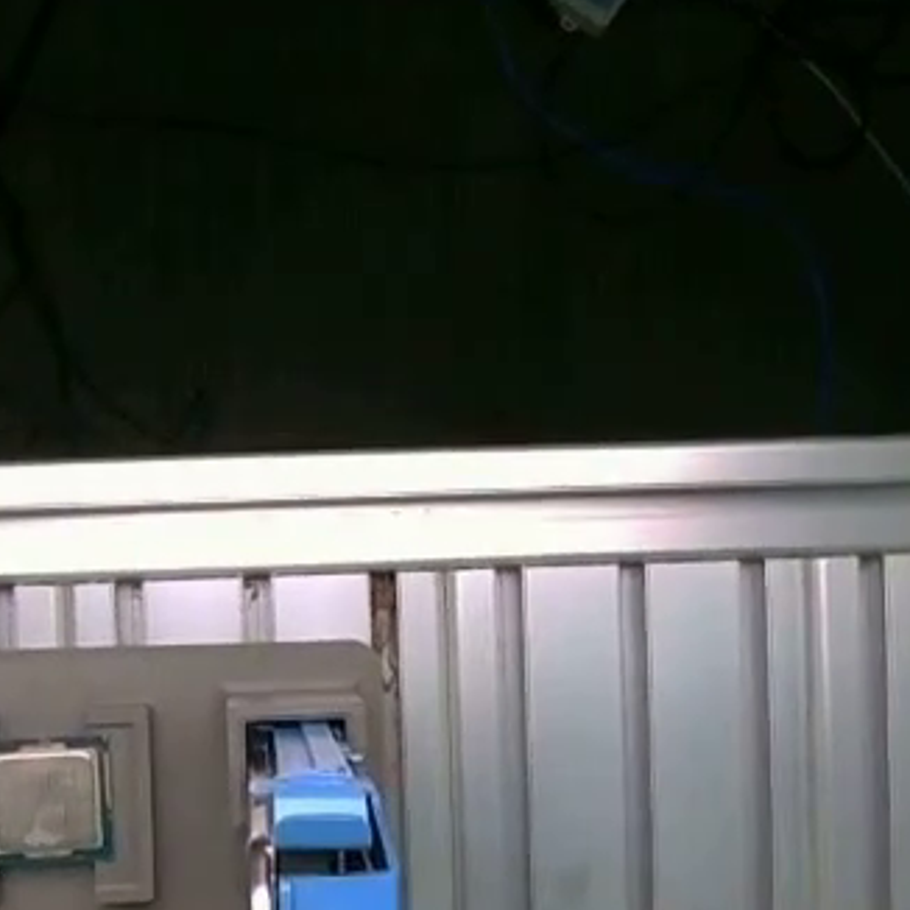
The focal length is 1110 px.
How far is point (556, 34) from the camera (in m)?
1.17
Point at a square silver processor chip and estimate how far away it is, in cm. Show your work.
Pixel: (48, 788)
Edges: (44, 743), (49, 857)
Apparent size = √((49 − 44)² + (857 − 743)²) = 114 px
Physical size ≈ 3.4 cm
Depth = focal length × physical size ÷ apparent size = 1110 × 3.4 ÷ 114 = 33.1 cm
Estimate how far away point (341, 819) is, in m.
0.18
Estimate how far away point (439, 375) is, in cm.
117.6
